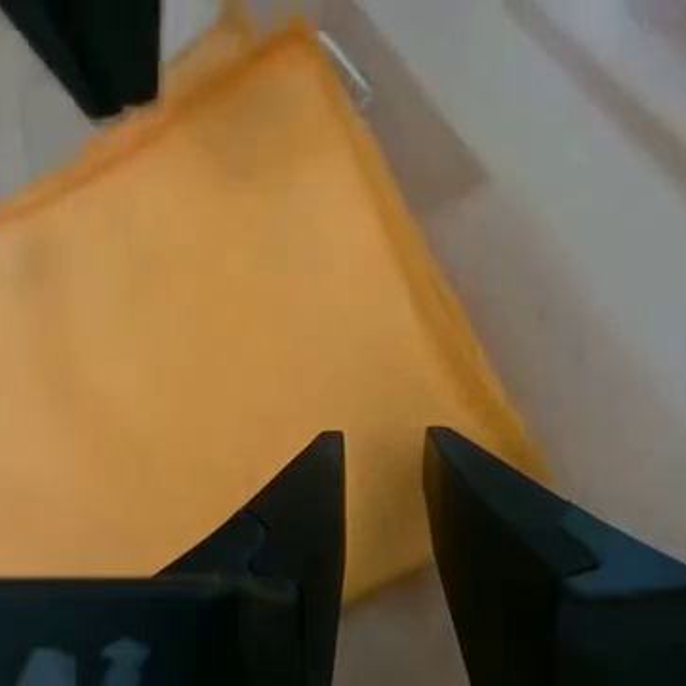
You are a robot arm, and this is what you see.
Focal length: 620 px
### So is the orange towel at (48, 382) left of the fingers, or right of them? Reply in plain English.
To center on the orange towel at (48, 382), the arm must translate left.

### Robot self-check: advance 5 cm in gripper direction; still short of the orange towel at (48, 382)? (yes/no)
Yes.

